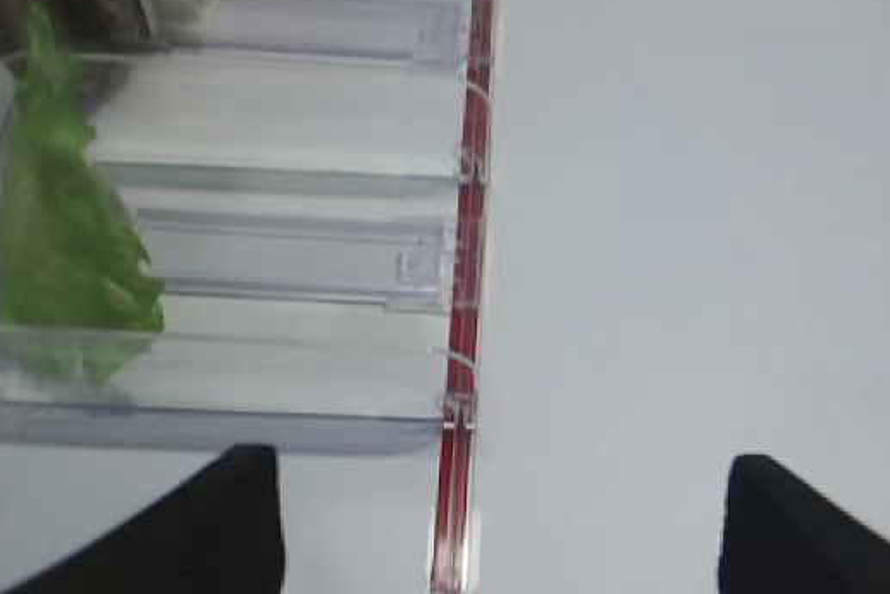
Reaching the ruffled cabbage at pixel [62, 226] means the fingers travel 12.8 cm left, 0.4 cm up and 13.2 cm forward.
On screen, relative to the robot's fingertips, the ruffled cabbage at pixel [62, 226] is higher.
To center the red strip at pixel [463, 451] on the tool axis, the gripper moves 1.6 cm left and 8.3 cm down.
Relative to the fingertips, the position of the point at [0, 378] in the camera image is higher.
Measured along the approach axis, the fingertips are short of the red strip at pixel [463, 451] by 15.1 cm.
